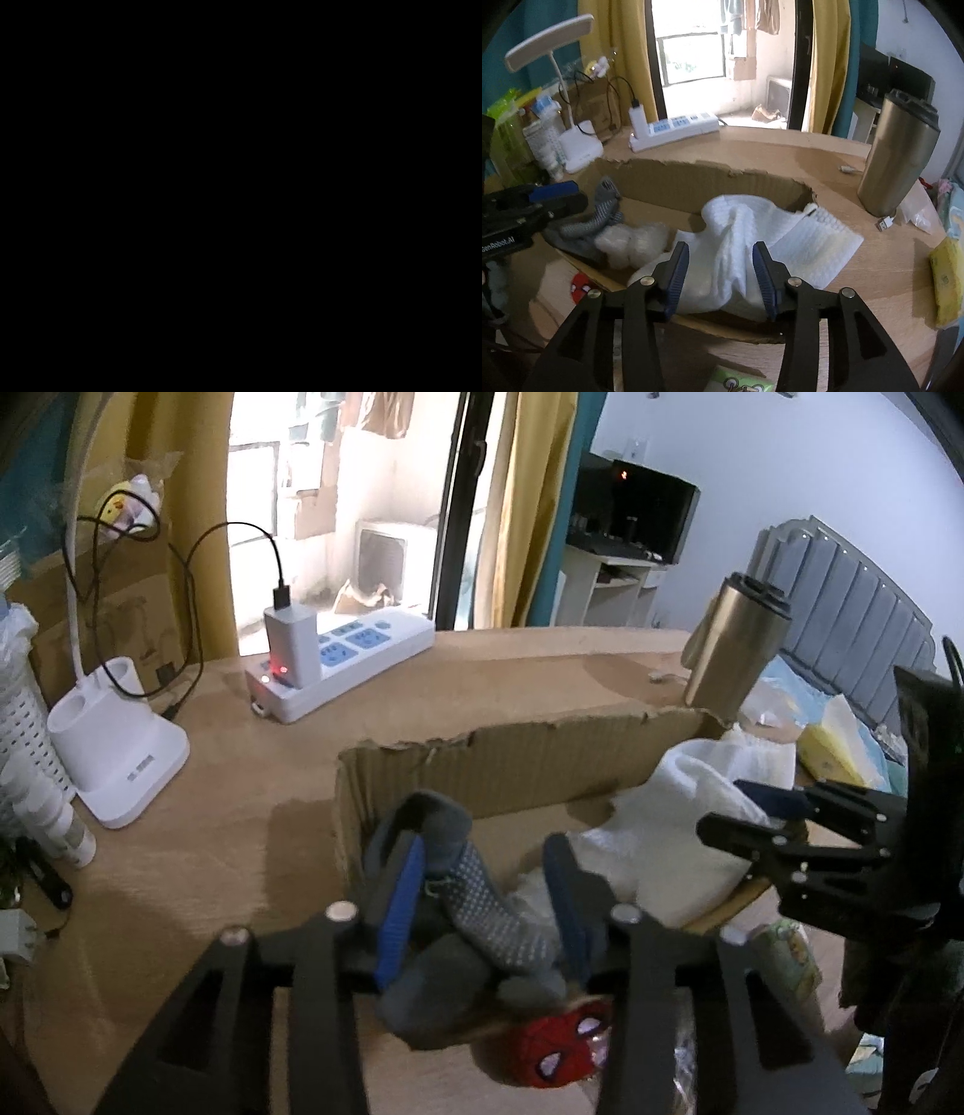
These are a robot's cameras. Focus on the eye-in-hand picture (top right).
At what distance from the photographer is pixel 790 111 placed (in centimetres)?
104.9

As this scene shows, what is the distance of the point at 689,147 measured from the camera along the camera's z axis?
0.340m

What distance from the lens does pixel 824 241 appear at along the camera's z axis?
10.5 centimetres

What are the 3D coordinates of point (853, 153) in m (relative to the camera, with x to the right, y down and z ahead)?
(0.277, -0.092, 0.307)

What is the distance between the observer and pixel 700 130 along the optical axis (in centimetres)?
36.5

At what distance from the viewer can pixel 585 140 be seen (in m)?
0.328

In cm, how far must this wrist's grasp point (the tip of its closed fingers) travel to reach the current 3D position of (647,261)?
7.3

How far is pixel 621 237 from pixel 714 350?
0.136 metres

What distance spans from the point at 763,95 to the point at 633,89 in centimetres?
227.5

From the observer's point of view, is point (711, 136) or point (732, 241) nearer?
point (732, 241)

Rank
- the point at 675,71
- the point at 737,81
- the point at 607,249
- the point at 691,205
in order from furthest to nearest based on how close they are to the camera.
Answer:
1. the point at 737,81
2. the point at 675,71
3. the point at 691,205
4. the point at 607,249

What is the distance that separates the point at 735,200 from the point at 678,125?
0.275 meters

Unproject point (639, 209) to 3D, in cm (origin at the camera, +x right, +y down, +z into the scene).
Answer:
(-10.5, 1.6, 22.7)

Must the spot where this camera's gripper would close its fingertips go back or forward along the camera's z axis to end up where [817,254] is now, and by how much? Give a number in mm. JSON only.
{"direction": "back", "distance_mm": 26}

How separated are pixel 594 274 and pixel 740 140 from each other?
1.059ft

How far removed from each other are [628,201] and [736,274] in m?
0.198

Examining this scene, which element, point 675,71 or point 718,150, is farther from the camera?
point 675,71

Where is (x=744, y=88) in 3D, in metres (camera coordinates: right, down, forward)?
(0.318, -1.416, 2.127)

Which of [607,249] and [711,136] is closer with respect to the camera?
[607,249]

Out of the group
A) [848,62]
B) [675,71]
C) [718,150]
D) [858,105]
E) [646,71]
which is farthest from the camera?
[675,71]

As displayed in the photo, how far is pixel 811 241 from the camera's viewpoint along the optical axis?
11.1 cm

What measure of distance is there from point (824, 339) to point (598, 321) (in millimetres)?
173

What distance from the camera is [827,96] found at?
0.651 m

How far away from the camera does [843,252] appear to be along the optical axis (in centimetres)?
8.8

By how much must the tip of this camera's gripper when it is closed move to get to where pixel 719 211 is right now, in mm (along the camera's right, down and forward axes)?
(-2, -26, 16)

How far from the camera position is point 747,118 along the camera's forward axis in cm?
218.5

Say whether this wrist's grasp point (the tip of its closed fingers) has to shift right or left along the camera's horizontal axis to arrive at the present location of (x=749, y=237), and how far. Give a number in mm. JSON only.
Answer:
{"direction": "right", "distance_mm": 19}
